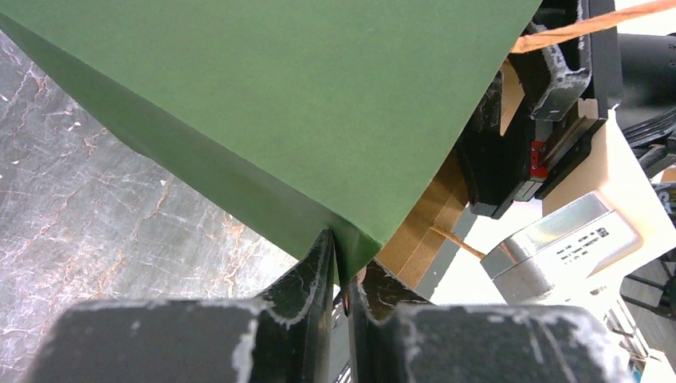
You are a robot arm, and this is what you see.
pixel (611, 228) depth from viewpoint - 4 inches.
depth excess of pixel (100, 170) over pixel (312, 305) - 8 inches.
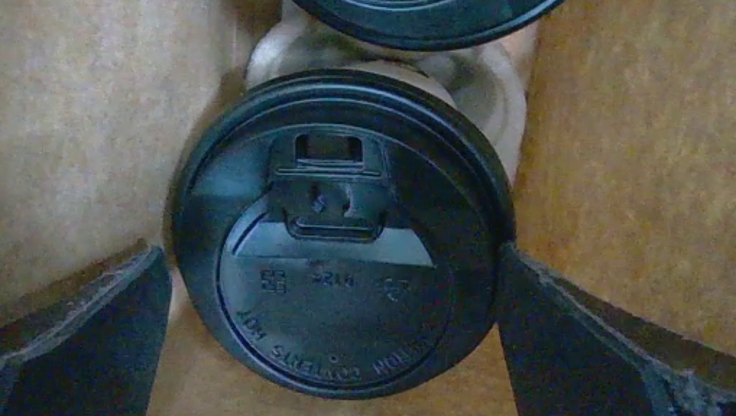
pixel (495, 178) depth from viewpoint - 6 inches.
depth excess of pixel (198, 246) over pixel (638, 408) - 3 inches.
